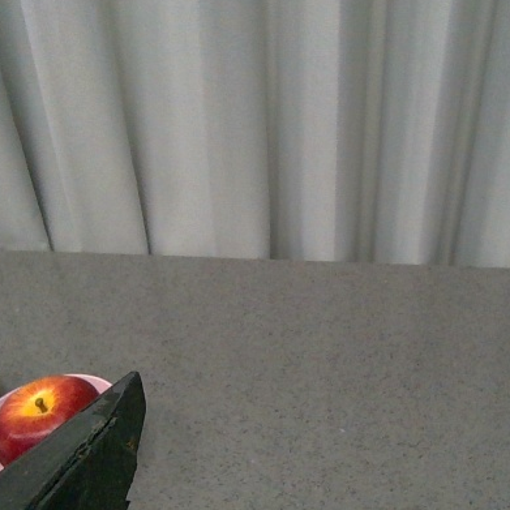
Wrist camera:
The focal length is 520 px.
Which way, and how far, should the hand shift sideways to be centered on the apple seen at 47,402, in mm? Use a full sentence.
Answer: The lateral move that lines the hand up with the apple seen at 47,402 is 203 mm to the left.
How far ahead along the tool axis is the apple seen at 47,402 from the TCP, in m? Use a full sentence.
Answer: In the gripper's forward direction, the gap from the tips to the apple seen at 47,402 measures 0.210 m.
